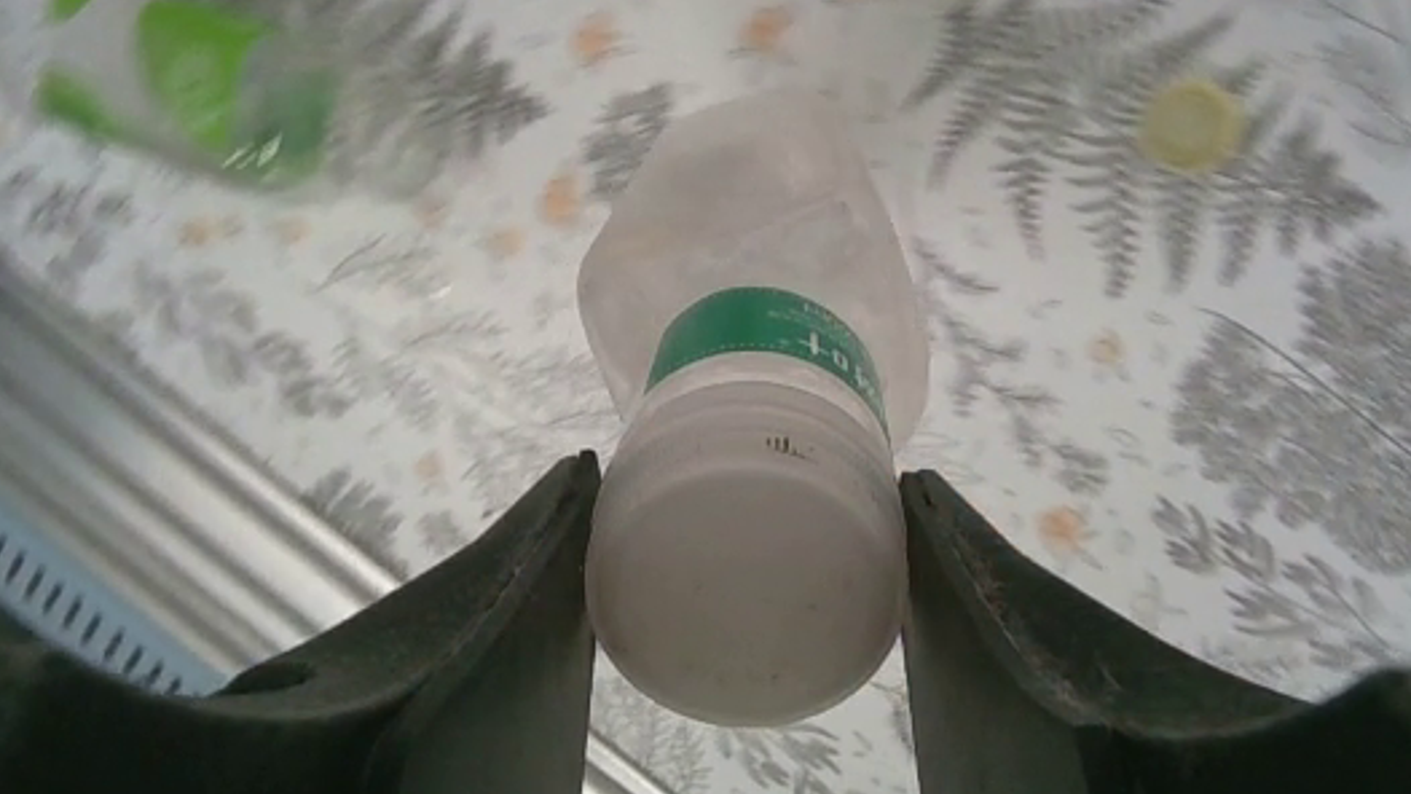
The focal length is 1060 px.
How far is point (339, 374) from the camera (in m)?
0.418
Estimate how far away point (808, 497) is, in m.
0.124
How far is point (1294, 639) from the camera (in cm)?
37.4
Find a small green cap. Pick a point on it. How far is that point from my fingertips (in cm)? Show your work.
Where the fingertips would meet: pixel (754, 483), depth ≈ 14.9 cm
Small green cap: pixel (1195, 119), depth ≈ 35.1 cm
Forward = object depth - fingertip depth = 35.1 - 14.9 = 20.2 cm
Right of the fingertips ≈ 14.5 cm
Down from the fingertips ≈ -9.5 cm
Distance = √(forward² + right² + down²) = √(20.2² + 14.5² + (-9.5)²) = 26.6 cm
